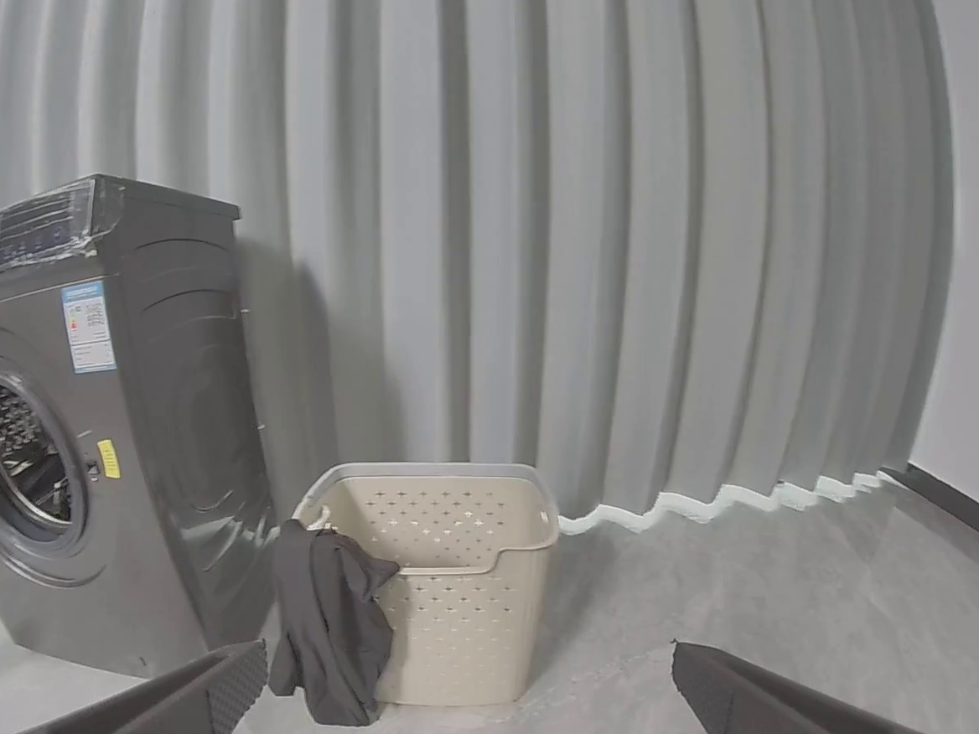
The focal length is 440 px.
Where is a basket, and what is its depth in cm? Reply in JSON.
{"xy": [459, 574], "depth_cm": 57.2}
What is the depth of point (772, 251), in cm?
98.0
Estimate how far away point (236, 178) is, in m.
0.826
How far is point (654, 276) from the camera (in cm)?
100.9
